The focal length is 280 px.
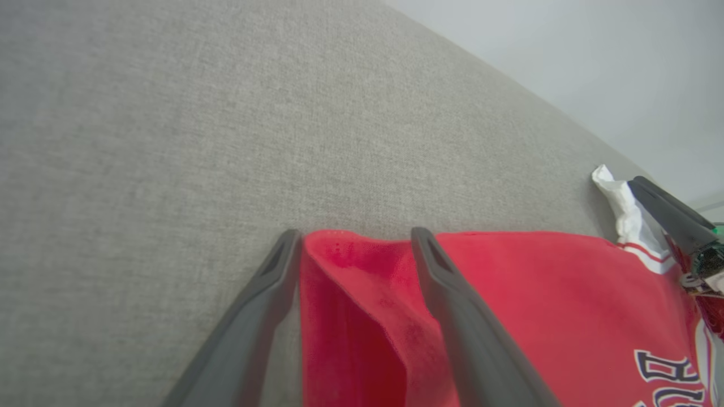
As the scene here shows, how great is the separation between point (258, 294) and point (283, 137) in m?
0.072

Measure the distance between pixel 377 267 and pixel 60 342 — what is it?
0.322 feet

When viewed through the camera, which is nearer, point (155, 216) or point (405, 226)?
point (155, 216)

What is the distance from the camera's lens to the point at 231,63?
123mm

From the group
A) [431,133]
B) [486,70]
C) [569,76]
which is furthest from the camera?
[569,76]

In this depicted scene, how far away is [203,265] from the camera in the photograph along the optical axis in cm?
8.7

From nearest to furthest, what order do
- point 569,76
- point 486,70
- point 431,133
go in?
point 431,133 < point 486,70 < point 569,76

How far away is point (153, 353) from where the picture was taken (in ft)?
0.239

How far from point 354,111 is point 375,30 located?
3.73 inches

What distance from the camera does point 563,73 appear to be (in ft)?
1.627

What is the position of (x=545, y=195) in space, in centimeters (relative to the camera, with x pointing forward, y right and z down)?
(21.9, 14.6, -1.7)

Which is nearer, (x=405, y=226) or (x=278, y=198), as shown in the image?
(x=278, y=198)

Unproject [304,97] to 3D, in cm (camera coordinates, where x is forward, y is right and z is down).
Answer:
(13.6, -2.9, -5.9)

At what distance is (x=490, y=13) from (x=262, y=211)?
493 mm

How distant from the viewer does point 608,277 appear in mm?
174

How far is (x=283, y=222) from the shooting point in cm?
10.5

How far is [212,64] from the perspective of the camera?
11.8 cm

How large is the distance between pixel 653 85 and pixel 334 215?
74.8cm

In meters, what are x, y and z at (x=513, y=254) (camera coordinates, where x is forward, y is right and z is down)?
(0.155, 0.084, 0.021)

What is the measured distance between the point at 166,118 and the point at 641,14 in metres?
0.659

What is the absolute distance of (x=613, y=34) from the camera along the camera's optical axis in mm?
431

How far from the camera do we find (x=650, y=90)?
1.702ft

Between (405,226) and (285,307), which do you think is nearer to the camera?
(285,307)
